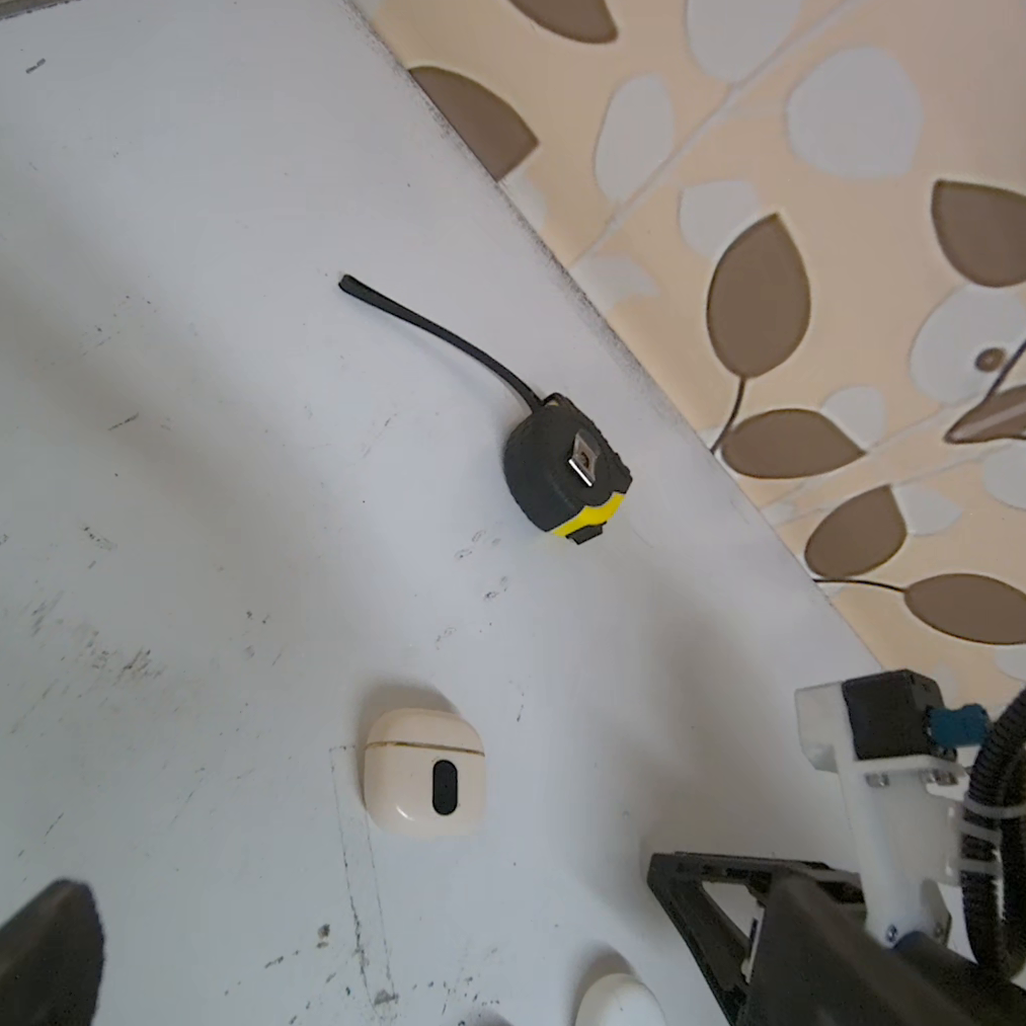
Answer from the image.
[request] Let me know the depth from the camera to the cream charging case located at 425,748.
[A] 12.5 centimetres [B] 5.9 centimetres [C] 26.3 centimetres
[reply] [C]
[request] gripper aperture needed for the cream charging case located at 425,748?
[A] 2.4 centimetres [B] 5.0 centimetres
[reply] [B]
